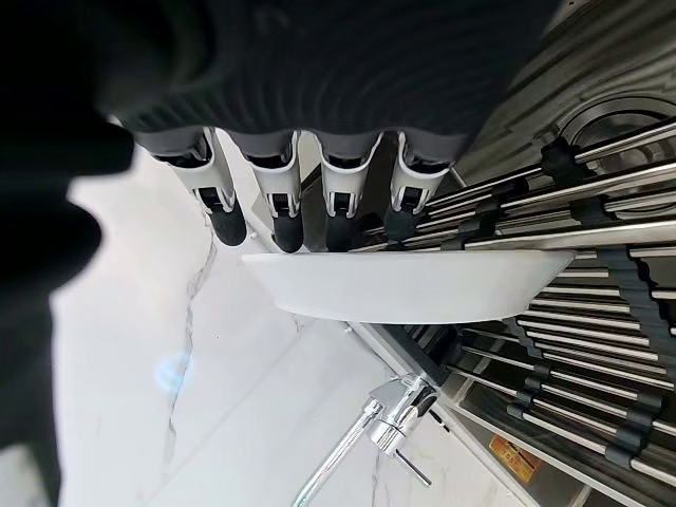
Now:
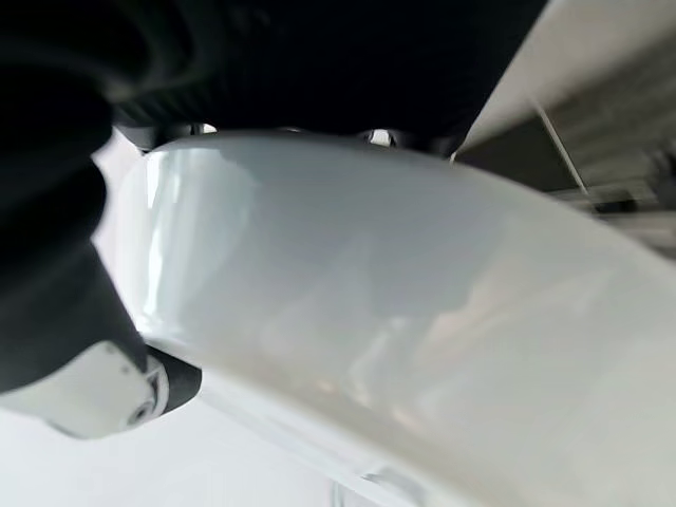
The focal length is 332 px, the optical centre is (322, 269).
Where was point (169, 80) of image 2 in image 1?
on the gripper
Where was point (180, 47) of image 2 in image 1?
on the gripper
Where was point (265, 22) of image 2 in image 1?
on the gripper
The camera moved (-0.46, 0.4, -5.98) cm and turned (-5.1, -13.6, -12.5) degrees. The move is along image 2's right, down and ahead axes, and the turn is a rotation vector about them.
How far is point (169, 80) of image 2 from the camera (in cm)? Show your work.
Same point in image 1: it moves with the camera, so can't triangulate
Depth by eye ~ 6.1 cm
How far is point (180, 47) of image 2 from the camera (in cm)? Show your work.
Same point in image 1: it moves with the camera, so can't triangulate
Depth by eye ~ 5.4 cm
